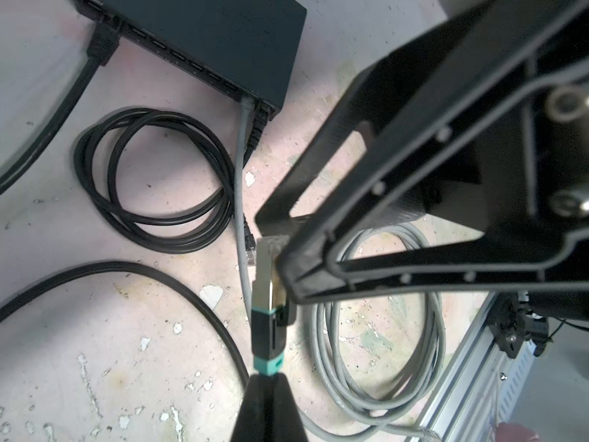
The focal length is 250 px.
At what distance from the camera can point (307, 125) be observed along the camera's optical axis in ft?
0.869

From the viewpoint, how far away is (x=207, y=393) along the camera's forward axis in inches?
7.02

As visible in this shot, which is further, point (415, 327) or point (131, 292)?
point (415, 327)

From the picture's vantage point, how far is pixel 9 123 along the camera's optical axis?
0.142 metres

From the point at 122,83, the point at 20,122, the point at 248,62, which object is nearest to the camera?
the point at 20,122

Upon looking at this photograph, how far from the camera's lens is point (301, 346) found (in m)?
0.226

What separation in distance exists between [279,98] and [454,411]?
1.325ft

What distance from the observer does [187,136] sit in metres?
0.199

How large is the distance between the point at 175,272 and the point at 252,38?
19.0cm

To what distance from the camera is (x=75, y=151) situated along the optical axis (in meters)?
0.153

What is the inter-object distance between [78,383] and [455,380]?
0.408m

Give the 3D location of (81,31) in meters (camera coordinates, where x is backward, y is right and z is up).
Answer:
(-0.171, -0.154, 0.128)

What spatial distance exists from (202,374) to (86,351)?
8.1 centimetres

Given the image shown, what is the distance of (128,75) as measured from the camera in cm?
18.3

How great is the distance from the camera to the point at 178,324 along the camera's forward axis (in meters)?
0.175

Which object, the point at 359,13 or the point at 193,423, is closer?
the point at 193,423

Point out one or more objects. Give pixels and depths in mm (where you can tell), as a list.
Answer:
- switch (212,42): 195 mm
- plug (266,283)

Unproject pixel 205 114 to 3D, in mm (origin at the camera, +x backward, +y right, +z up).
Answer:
(-210, -77, 84)
